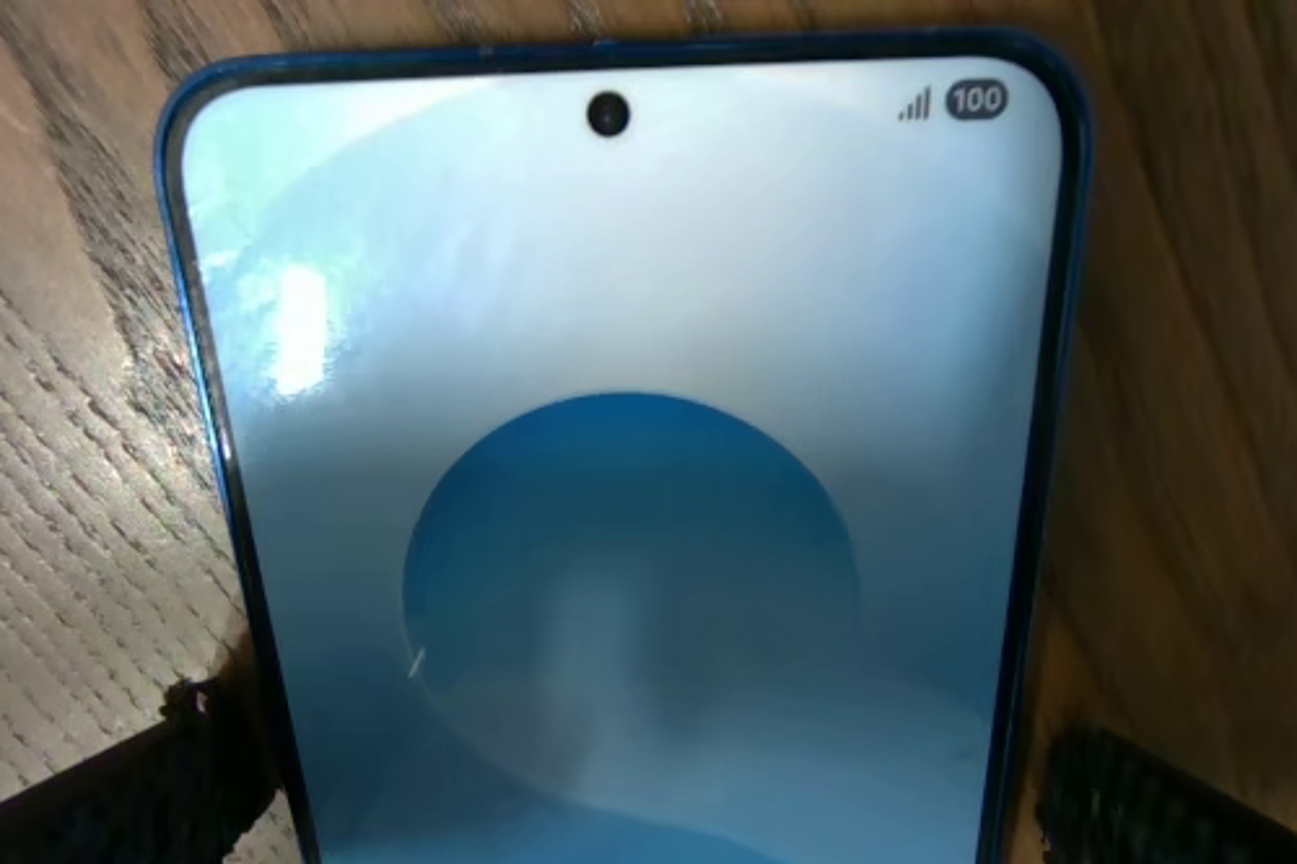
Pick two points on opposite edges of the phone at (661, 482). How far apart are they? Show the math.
Actual size ≈ 7.6 cm
Edge pixels: (221, 482), (1044, 482)
Size in the image = 1044 − 221 = 823 px
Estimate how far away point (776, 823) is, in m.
0.089
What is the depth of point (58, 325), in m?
0.080
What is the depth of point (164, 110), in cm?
7.3
